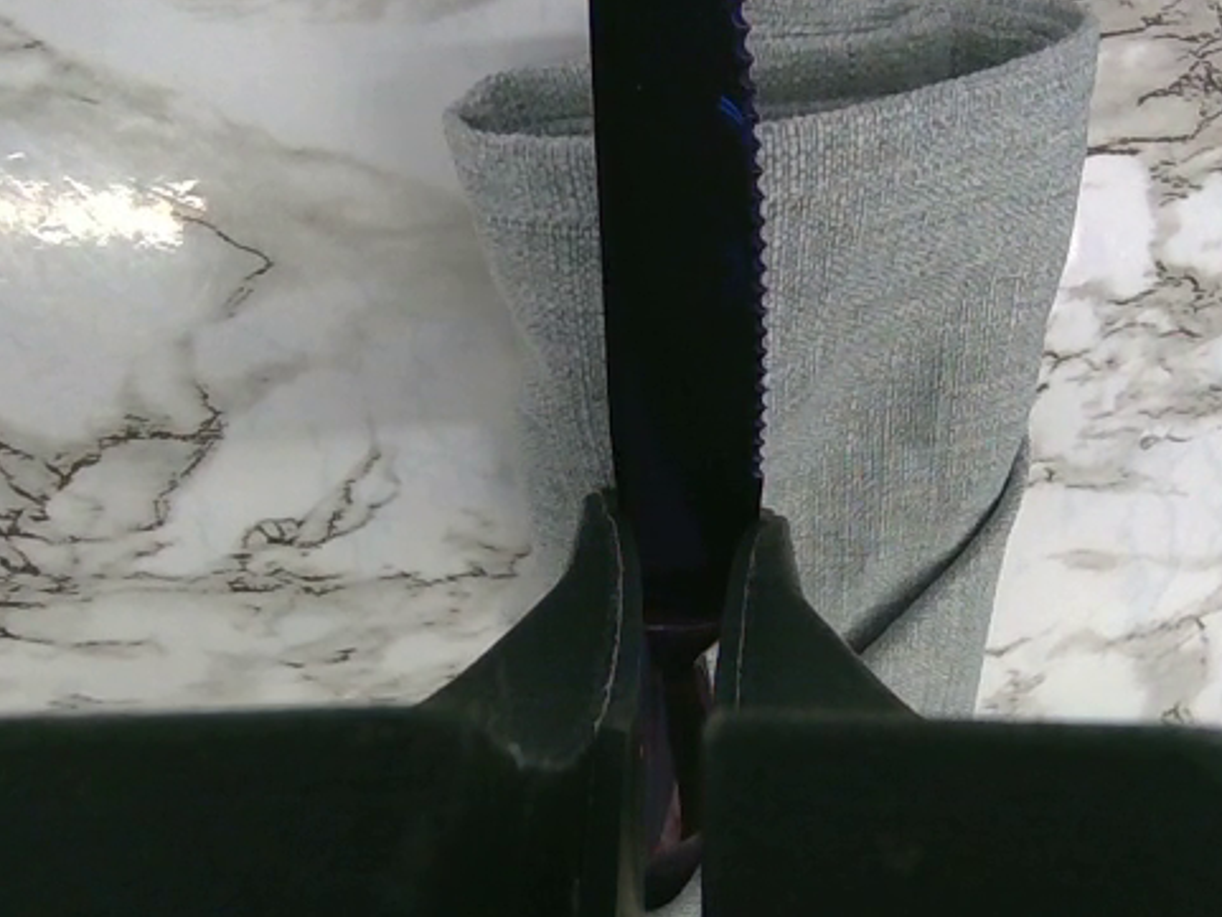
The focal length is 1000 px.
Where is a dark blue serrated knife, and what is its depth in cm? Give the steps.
Position in the image: (679, 171)
Endpoints: (604, 293), (764, 285)
Size in pixels = √((764 - 604)² + (293 - 285)²) = 160 px
Real size ≈ 1.8 cm
Depth = focal length · real size / size in pixels = 1000 · 1.8 / 160 = 11.2 cm
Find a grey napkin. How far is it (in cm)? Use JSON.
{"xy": [920, 298], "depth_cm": 14.8}
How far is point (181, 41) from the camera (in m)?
0.126
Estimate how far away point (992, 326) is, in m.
0.156
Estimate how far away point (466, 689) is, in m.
0.081
